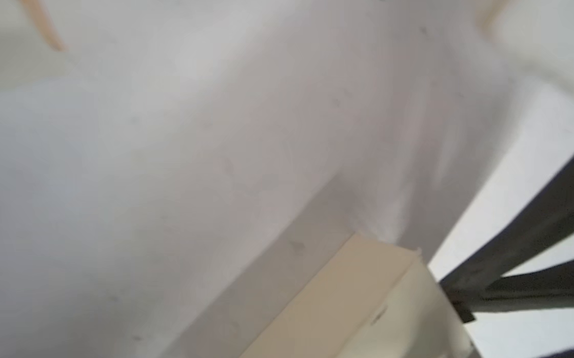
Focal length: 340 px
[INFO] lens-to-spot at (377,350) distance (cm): 10.1
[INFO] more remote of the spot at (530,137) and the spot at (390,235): spot at (530,137)
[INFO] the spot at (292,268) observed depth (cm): 12.8
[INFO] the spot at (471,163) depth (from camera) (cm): 16.6
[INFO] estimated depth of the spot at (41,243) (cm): 9.1
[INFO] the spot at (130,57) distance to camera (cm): 9.6
